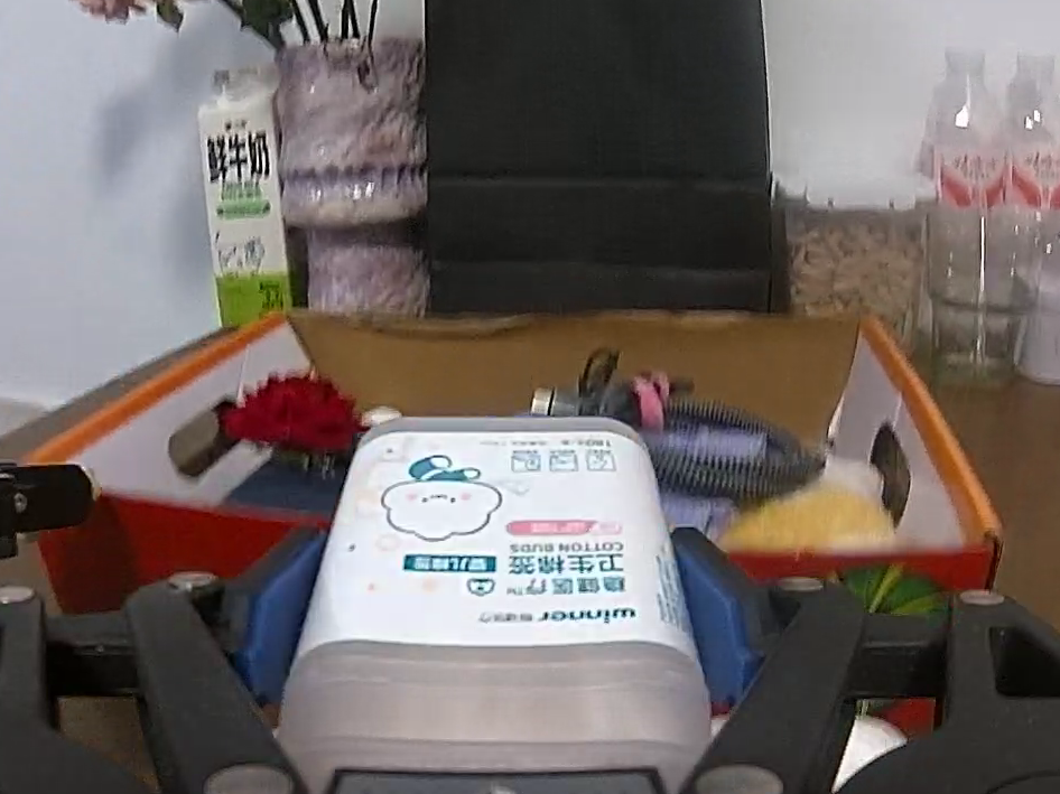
Measured end to end, the red flower at [306, 414] is approximately 51 mm.
The z-distance from the camera to the red flower at [306, 414] is 339 mm.
